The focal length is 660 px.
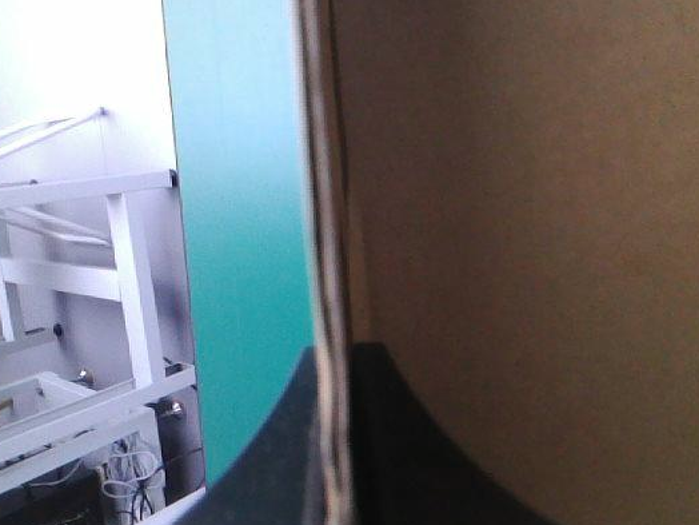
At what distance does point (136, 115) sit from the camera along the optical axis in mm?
2026

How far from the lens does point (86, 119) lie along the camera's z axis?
2181 millimetres

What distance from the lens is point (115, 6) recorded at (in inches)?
77.95

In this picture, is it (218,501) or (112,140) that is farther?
(112,140)

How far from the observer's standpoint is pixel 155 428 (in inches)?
99.75

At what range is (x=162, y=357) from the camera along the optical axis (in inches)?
93.40

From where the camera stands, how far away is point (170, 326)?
2.305 meters

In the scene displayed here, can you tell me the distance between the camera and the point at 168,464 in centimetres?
259.9

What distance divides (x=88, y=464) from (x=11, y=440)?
0.411 meters

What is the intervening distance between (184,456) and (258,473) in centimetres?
262.5

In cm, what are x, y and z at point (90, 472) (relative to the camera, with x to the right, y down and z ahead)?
(-92.8, 74.7, 241.6)

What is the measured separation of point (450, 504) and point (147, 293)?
7.665 ft

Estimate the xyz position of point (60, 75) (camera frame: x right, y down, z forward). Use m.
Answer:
(-1.005, -0.652, 2.260)

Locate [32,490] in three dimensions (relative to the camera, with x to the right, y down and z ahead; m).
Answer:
(-1.058, 0.760, 2.261)

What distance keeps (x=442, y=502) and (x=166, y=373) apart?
2472 mm

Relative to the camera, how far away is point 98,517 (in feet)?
7.816

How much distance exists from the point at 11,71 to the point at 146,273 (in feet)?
3.230

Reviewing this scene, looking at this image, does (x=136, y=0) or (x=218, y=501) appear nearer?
(x=218, y=501)

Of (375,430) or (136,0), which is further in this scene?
(136,0)

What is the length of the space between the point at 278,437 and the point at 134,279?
2.279 metres

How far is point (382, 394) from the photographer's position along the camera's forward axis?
0.097 m
